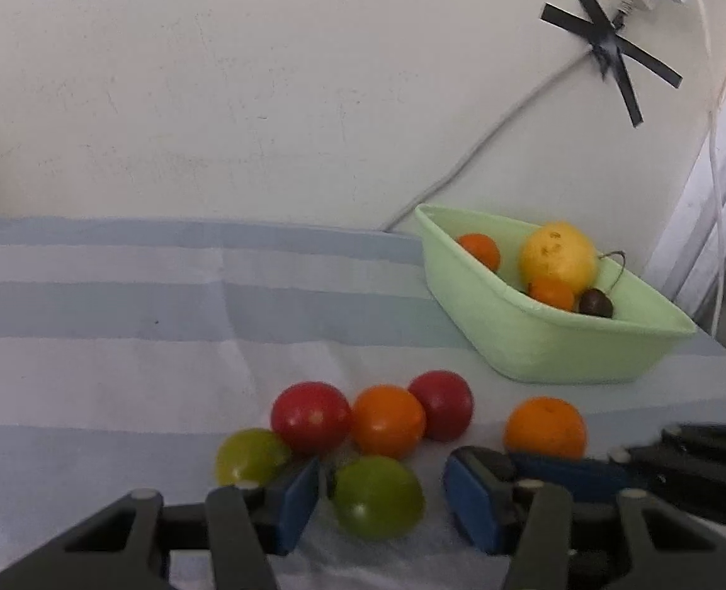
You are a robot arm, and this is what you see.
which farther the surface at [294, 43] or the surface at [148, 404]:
surface at [294, 43]
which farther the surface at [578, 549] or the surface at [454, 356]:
surface at [454, 356]
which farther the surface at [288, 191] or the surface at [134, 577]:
surface at [288, 191]
